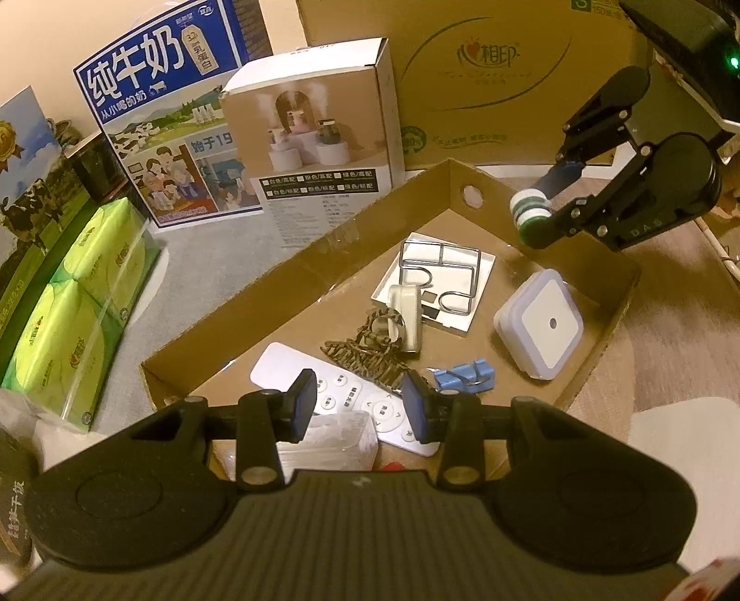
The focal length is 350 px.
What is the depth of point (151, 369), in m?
0.221
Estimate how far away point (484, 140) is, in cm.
37.7
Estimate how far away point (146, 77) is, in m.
0.262
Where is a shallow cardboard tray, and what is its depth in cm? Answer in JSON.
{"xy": [324, 259], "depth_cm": 28.1}
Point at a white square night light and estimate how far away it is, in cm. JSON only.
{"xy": [541, 321], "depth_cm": 20.8}
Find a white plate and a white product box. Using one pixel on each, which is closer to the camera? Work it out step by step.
White plate: pixel (440, 278), depth ≈ 29.8 cm
White product box: pixel (324, 139), depth ≈ 25.4 cm
Compare the depths: 25.4 < 29.8
Answer: white product box
